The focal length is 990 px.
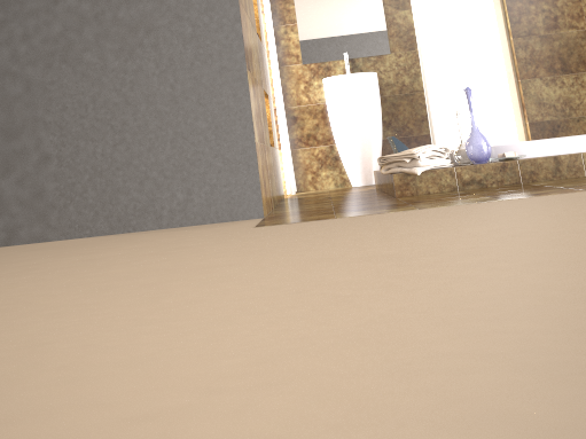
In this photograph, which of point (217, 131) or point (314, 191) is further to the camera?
point (314, 191)

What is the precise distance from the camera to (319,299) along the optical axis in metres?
1.82

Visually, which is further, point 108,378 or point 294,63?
point 294,63

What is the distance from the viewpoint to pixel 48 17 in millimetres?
4930

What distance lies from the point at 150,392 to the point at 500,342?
0.41m

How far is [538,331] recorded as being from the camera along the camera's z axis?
1317 millimetres

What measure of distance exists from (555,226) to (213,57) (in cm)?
254

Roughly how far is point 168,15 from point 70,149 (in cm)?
81

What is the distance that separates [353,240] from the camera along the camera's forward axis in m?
3.03

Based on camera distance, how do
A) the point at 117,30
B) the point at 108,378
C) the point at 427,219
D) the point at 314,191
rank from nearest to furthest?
the point at 108,378, the point at 427,219, the point at 117,30, the point at 314,191

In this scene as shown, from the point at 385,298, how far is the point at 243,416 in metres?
0.73

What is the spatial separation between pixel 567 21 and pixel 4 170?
5456 millimetres

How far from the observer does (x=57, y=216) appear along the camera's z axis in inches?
196

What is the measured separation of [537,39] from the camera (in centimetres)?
864

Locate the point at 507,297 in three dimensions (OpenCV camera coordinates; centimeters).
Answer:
(32, 11, 162)

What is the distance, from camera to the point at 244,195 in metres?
4.95

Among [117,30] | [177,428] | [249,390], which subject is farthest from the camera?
[117,30]

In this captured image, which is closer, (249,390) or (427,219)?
(249,390)

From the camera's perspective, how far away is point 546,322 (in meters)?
1.37

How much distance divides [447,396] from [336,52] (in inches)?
307

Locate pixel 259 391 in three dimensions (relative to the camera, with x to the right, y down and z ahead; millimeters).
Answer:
(-37, 173, 1150)

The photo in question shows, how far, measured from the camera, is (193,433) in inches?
39.3

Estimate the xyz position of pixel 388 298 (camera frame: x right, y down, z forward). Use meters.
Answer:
(0.15, 0.12, 1.75)
